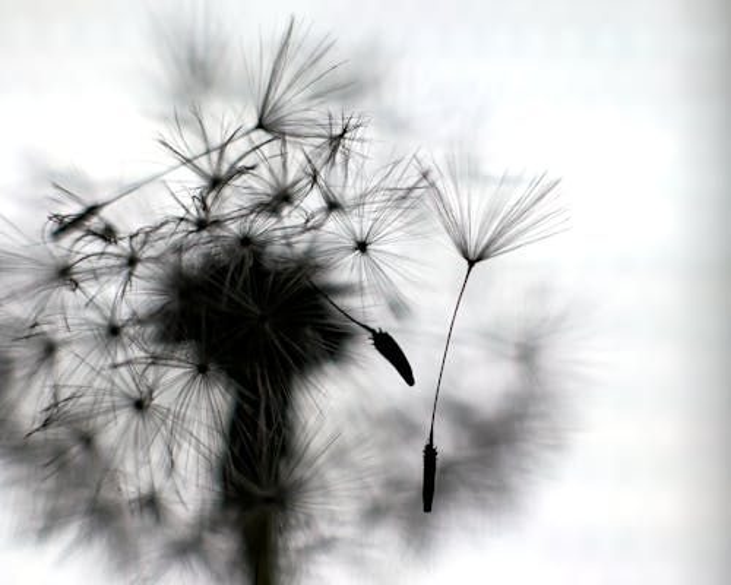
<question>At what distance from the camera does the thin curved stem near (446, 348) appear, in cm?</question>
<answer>~6 cm.</answer>
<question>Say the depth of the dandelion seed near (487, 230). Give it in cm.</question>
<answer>~6 cm.</answer>
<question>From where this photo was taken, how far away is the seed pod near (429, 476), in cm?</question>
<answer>~6 cm.</answer>
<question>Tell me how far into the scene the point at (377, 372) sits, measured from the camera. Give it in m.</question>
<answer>~0.06 m.</answer>
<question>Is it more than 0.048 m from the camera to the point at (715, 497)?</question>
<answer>Yes.</answer>
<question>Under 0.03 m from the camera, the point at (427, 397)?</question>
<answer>No.</answer>
